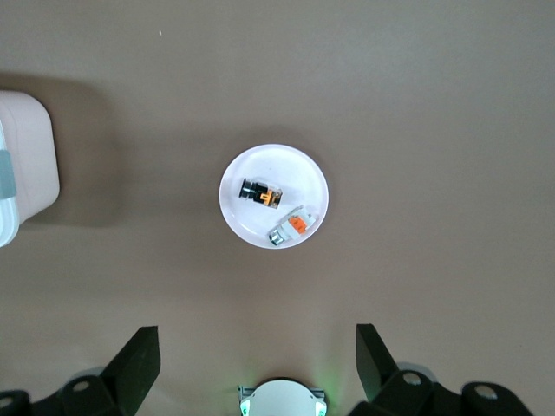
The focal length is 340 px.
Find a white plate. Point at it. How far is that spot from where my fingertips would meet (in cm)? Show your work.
Where the fingertips would meet: pixel (257, 331), depth ≈ 16.4 cm
White plate: pixel (280, 166), depth ≈ 56.1 cm
Ahead = object depth - fingertip depth = 56.1 - 16.4 = 39.7 cm
Right of the fingertips ≈ 1.2 cm
Down from the fingertips ≈ -13.1 cm
Total distance = √(ahead² + right² + down²) = √(39.7² + 1.2² + (-13.1)²) = 41.8 cm
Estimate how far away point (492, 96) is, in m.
0.511
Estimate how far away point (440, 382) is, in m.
0.702
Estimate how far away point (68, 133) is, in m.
0.566
